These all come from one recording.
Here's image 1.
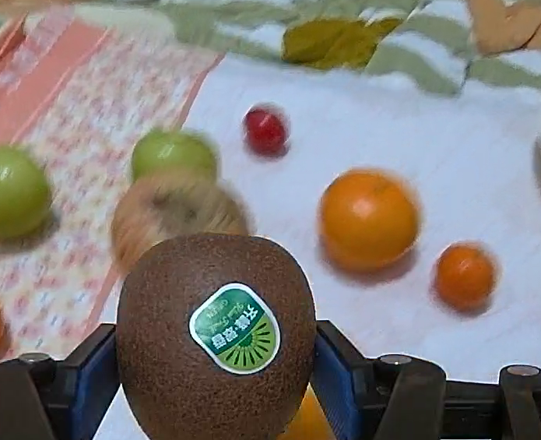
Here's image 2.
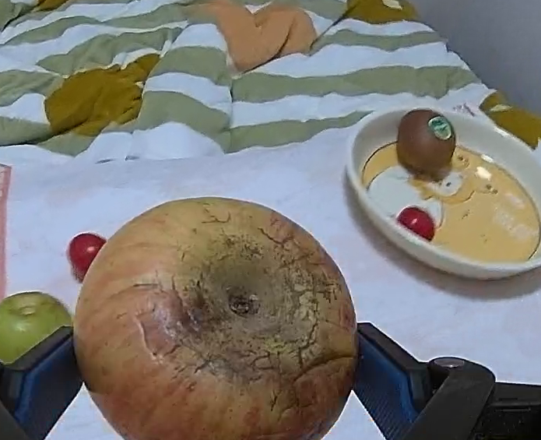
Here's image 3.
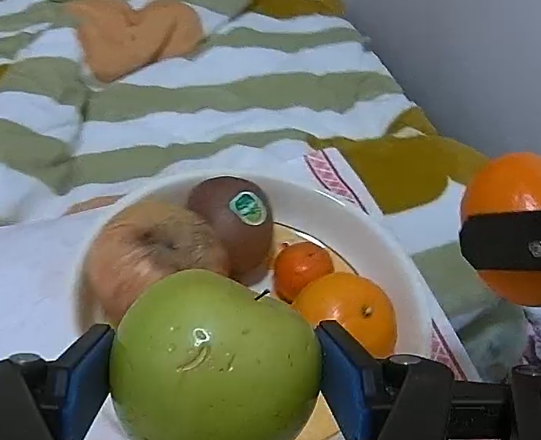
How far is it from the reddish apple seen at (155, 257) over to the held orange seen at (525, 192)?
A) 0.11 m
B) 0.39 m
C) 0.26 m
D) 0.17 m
D)

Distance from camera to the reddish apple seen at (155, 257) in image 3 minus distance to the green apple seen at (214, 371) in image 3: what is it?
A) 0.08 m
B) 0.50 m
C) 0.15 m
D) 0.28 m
C)

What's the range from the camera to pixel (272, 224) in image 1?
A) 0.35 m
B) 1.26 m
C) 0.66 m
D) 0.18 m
A)

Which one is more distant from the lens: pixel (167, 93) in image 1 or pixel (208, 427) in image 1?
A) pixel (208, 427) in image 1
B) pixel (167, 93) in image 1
B)

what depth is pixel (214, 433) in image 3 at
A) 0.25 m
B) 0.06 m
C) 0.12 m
C)

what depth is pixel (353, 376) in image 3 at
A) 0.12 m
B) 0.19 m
A)

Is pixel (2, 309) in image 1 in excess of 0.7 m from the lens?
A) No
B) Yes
A)

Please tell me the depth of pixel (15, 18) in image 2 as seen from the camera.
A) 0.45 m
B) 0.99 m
B)

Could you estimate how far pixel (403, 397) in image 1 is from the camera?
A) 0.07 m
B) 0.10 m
B)

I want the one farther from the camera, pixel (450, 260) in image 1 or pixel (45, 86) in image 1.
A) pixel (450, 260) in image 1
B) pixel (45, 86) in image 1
B)

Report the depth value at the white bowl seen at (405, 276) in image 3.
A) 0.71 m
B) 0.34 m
B)

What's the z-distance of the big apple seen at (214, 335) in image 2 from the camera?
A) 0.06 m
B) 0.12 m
B)

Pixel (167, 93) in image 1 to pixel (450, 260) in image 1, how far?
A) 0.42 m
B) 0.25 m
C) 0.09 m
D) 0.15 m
B)

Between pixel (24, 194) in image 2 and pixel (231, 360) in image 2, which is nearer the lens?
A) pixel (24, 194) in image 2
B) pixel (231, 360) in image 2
B)

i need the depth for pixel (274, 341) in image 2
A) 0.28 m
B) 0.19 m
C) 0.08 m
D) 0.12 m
D)

